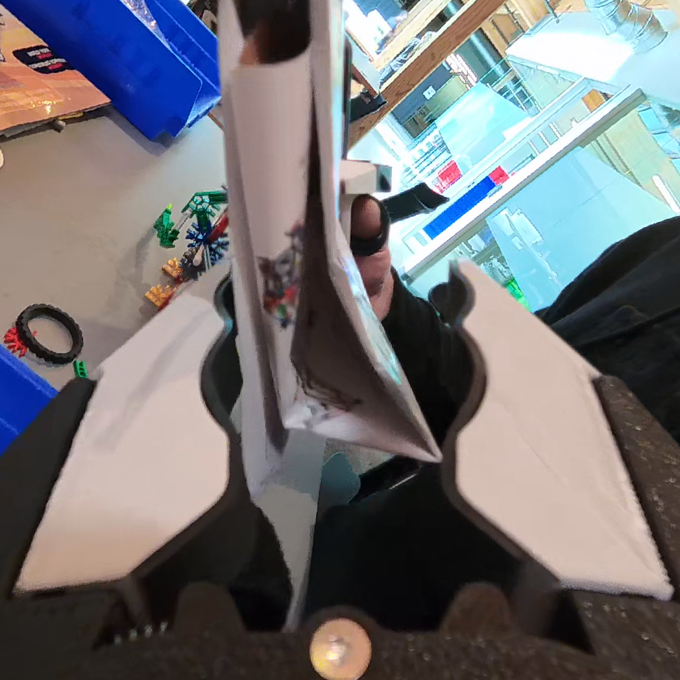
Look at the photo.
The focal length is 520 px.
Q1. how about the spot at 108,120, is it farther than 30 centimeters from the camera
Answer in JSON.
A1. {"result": true}

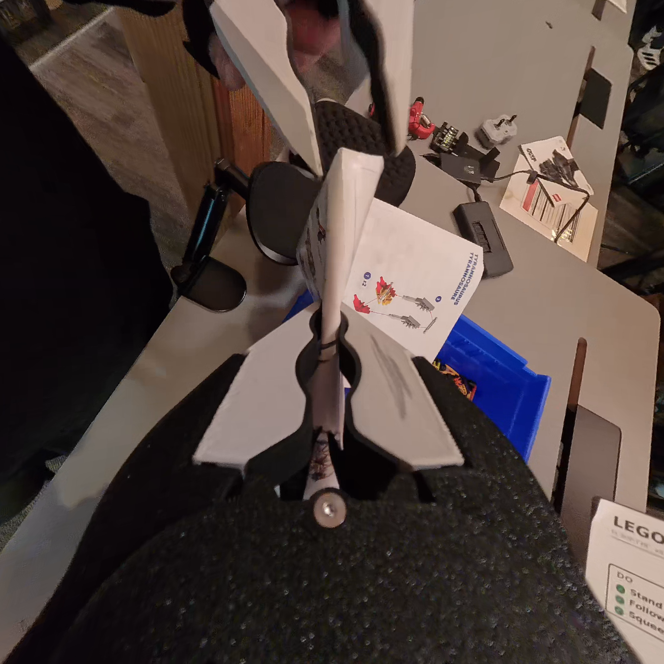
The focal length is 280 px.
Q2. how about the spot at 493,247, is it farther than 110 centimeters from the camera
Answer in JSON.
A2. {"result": false}

